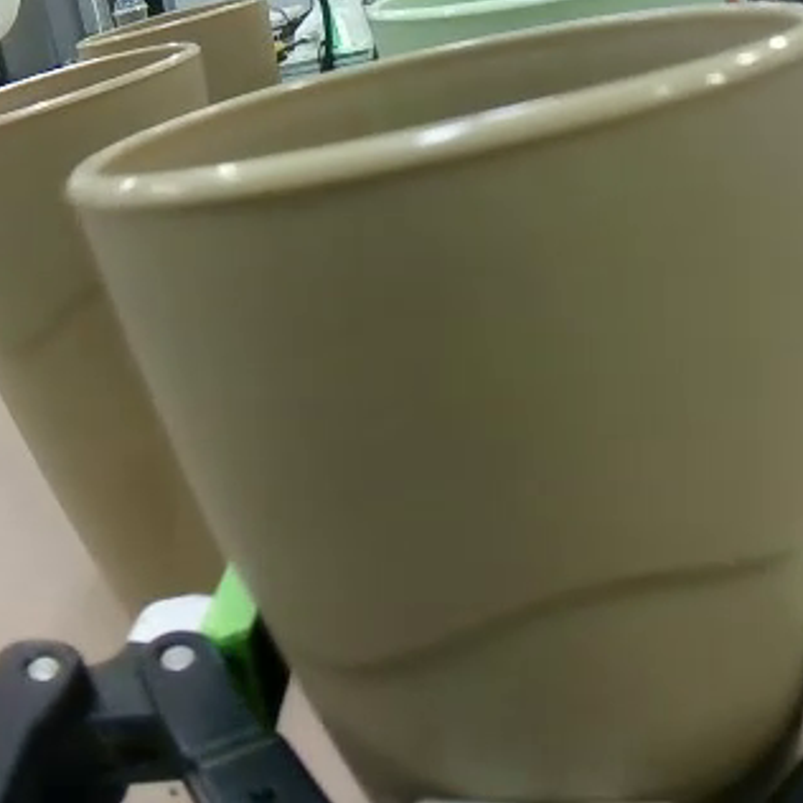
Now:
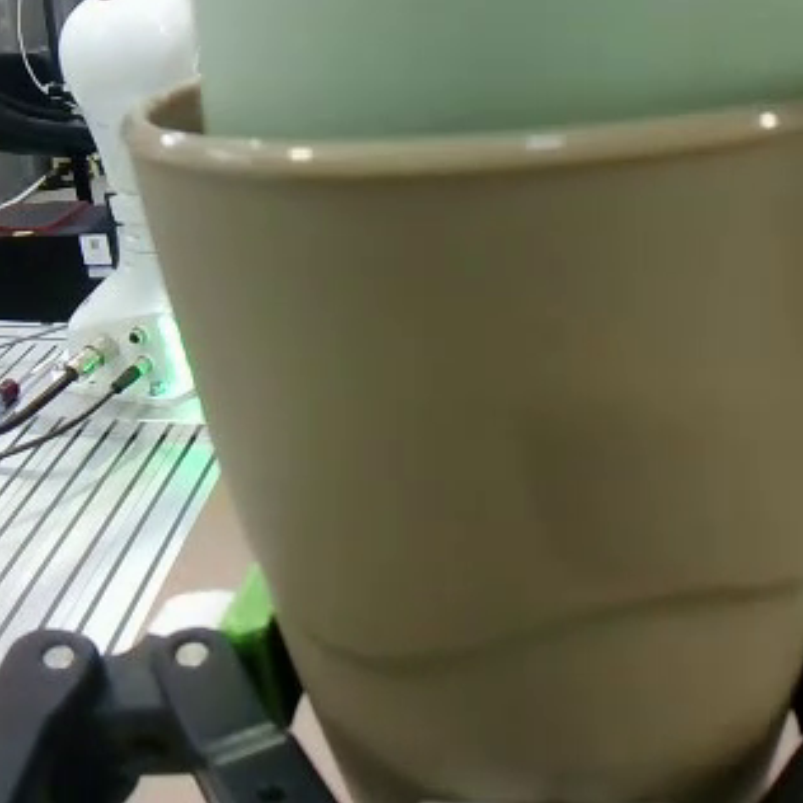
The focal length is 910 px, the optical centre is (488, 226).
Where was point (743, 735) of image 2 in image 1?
on the gripper
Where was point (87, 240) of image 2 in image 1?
hidden
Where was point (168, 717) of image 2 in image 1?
on the gripper
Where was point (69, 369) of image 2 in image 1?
out of view
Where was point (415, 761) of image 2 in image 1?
on the gripper
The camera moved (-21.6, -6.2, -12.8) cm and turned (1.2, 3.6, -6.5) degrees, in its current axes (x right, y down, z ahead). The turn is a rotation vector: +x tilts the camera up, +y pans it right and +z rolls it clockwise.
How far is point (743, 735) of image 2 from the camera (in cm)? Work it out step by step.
Same point in image 1: it moves with the camera, so can't triangulate
Depth ≈ 8.8 cm
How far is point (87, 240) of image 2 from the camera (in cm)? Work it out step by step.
Same point in image 1: hidden, so can't triangulate
Depth ≈ 218.3 cm
